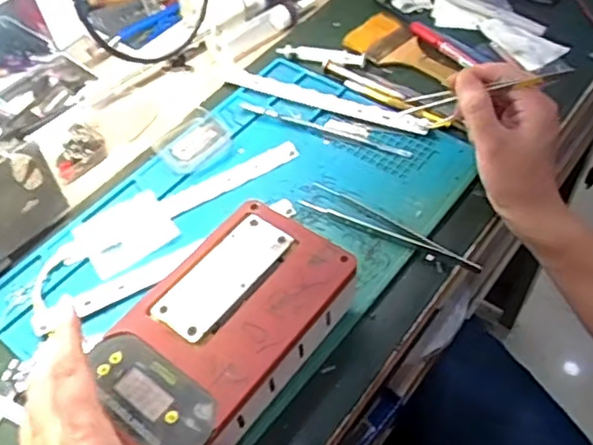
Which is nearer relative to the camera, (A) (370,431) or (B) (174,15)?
(A) (370,431)

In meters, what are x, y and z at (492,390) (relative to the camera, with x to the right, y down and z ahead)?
(0.202, 0.173, 0.636)

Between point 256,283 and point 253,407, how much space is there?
0.260 ft

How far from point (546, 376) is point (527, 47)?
82.8 centimetres

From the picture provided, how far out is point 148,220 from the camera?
0.515 m

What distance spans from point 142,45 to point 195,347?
42.8cm

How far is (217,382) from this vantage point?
36.9 centimetres

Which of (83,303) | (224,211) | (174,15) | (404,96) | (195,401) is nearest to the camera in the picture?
(195,401)

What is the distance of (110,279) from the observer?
484 mm

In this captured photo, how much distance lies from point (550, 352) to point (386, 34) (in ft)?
2.752

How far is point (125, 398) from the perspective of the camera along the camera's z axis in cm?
36.7

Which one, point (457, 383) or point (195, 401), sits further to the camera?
point (457, 383)

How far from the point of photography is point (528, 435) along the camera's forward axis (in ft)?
1.969

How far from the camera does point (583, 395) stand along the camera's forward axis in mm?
1173

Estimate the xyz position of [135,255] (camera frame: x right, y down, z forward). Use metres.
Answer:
(-0.130, 0.027, 0.500)

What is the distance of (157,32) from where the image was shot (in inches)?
27.51

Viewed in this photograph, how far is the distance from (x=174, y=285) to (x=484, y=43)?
16.15 inches

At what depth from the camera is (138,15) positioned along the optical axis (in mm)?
712

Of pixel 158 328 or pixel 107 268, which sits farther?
pixel 107 268

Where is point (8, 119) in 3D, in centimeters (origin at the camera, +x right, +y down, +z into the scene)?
(-28.6, -10.2, 61.2)

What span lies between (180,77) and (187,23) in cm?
5.8

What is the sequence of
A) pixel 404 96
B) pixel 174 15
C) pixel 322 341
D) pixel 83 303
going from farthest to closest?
pixel 174 15, pixel 404 96, pixel 83 303, pixel 322 341

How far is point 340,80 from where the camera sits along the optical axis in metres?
0.616
